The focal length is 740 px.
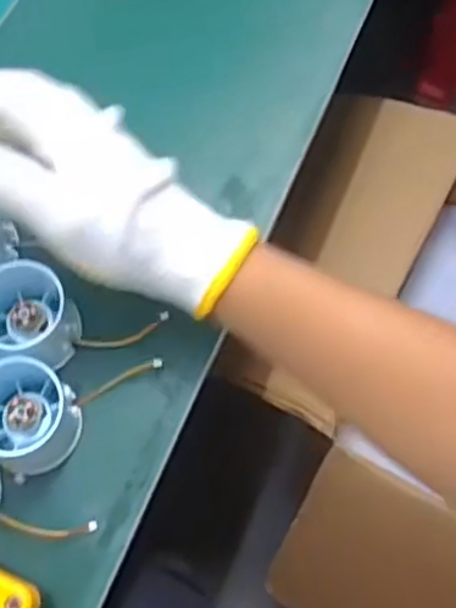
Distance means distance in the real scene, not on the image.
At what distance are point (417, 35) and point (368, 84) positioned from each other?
13.7 cm

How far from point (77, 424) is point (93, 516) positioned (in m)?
0.050

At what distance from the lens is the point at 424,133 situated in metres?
0.855

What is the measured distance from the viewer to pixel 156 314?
45.3cm

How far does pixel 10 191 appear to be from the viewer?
0.344 m

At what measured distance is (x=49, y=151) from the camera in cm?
37.1

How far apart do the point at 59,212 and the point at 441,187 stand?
569mm

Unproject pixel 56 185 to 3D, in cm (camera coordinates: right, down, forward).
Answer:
(-8.4, -5.8, 35.4)

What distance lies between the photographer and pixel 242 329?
398mm

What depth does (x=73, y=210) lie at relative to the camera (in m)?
0.353

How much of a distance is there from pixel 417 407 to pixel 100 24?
41.6 cm

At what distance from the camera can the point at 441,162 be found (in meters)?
0.824

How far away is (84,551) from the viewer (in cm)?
40.6

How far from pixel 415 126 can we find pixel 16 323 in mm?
608

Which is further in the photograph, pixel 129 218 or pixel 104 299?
pixel 104 299

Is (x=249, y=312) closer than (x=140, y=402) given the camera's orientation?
Yes

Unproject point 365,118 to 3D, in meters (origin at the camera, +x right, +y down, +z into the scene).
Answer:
(0.169, -0.230, 0.899)

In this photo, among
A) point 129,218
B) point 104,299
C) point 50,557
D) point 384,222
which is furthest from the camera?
point 384,222

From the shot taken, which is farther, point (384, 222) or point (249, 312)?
point (384, 222)

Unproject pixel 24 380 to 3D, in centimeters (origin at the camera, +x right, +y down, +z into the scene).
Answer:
(-11.9, 4.4, 43.1)

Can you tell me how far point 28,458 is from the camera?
0.419m

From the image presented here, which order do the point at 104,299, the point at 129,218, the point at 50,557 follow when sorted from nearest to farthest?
the point at 129,218
the point at 50,557
the point at 104,299

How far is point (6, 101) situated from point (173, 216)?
0.346 ft
